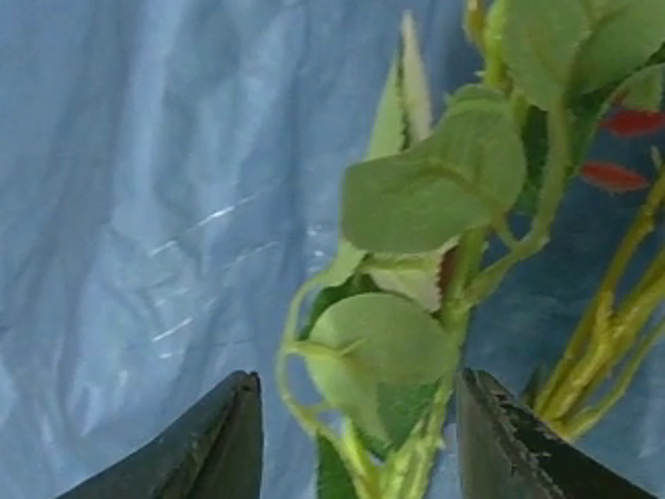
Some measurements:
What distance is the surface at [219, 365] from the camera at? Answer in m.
0.248 m
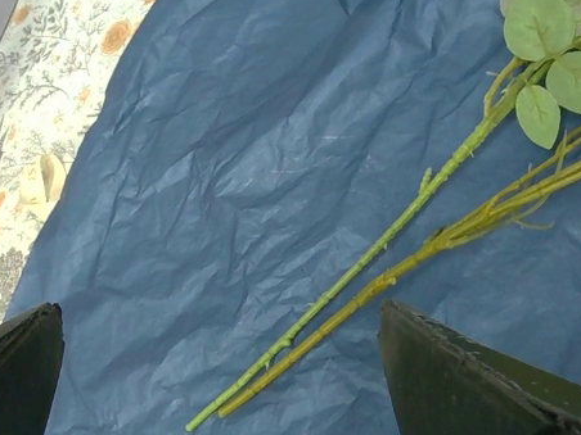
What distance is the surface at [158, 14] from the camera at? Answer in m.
0.473 m
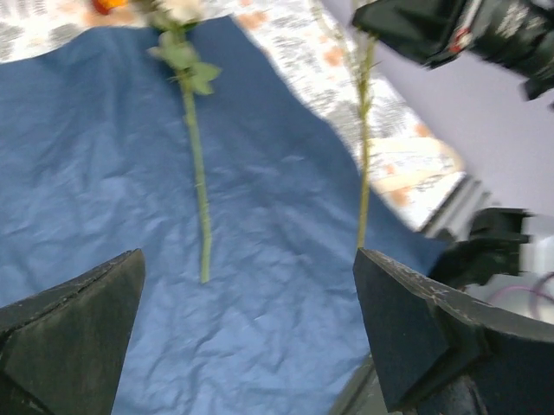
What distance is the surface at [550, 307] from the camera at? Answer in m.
0.702 m
